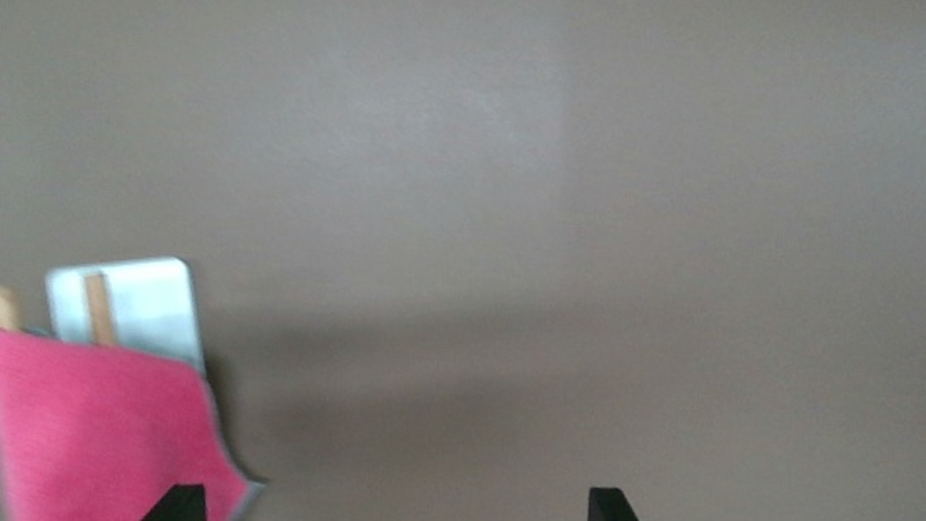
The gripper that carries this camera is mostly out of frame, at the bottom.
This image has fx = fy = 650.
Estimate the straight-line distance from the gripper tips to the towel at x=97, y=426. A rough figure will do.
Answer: 0.33 meters in a straight line.
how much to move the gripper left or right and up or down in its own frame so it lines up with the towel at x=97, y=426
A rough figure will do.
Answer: The gripper should go 0.21 meters left and 0.07 meters down.
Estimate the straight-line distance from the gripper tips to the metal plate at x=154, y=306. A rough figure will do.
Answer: 0.40 meters in a straight line.
